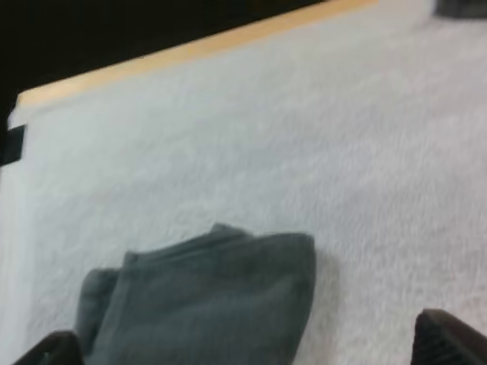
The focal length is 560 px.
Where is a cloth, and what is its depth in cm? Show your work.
Position in the image: (189, 332)
Opposite edges: (76, 330), (306, 320)
Apparent size = sqrt((306 - 76)^2 + (330 - 320)^2) = 230 px
Actual size: about 17.9 cm
Depth = focal length * actual size / apparent size = 560 * 17.9 / 230 = 43.6 cm
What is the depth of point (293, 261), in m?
0.428
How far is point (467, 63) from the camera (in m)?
0.536
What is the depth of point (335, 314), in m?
0.390
